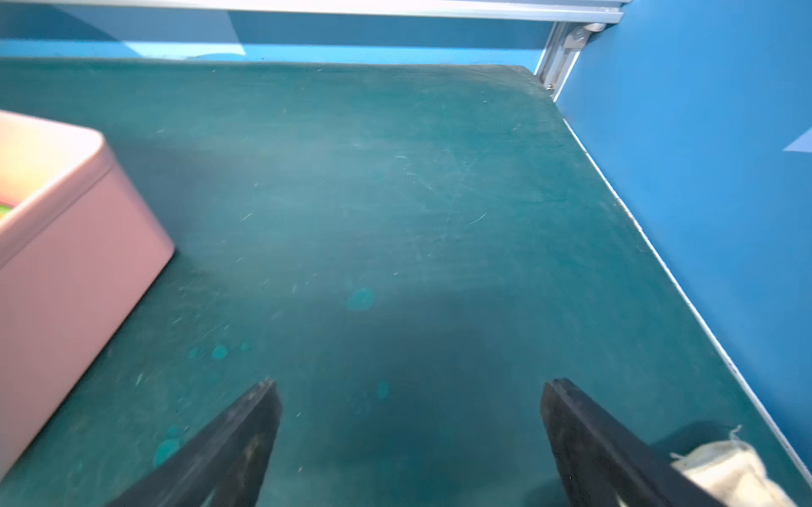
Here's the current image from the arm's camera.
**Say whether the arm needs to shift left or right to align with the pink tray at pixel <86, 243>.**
I'm going with left.

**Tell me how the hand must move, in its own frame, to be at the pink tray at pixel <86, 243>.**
Shift 6.6 in left, 0.9 in up and 2.6 in forward.

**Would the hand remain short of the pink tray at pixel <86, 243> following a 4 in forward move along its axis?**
No

